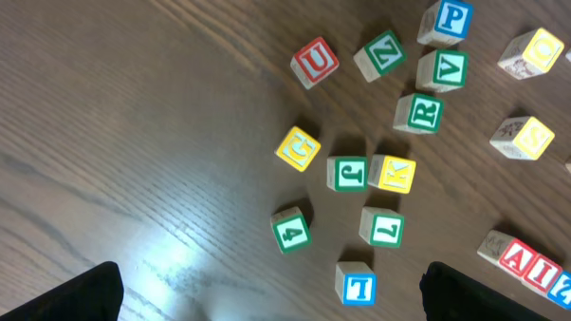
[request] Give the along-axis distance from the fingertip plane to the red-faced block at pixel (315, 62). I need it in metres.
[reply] 0.209 metres
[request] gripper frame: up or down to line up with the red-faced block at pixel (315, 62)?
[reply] up
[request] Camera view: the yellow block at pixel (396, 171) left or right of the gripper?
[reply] right
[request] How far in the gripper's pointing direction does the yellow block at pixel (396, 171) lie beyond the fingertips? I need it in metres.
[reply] 0.177 metres
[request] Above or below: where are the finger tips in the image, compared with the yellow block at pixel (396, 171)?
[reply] below
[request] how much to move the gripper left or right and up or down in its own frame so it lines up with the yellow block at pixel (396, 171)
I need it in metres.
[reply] right: 0.114 metres / down: 0.049 metres
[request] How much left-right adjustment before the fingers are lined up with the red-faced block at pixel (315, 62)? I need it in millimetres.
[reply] right: 39 millimetres
